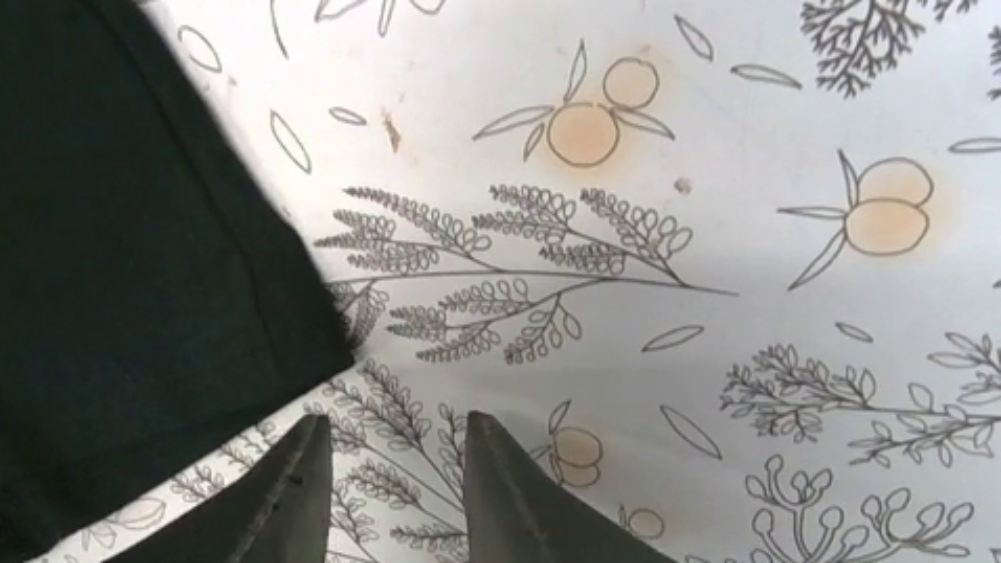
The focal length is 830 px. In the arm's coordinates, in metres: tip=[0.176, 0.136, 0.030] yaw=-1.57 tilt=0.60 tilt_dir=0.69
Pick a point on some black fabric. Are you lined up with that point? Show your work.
Black fabric: pixel (24, 287)
Going straight down, the gripper lands at: (437, 386)
Error right in the image ≈ -0.102 m
Error up in the image ≈ 0.008 m
Image right, in the arm's axes = (cos(yaw), sin(yaw)) = (cos(-1.57), sin(-1.57)) = (0.001, -1.000)
Image up, in the arm's axes = (-sin(yaw), cos(yaw)) = (1.000, 0.001)
Move = error right × image right + error up × image up = -0.102 × (0.001, -1.000) + 0.008 × (1.000, 0.001) = (0.008, 0.102) m
Target = tip + move = (0.176, 0.136) + (0.008, 0.102) = (0.184, 0.238) m
Length of the move = √(0.008² + 0.102²) = 0.102 m
Lined up (within 0.02 m)? 0.102 ≥ 0.02, so no
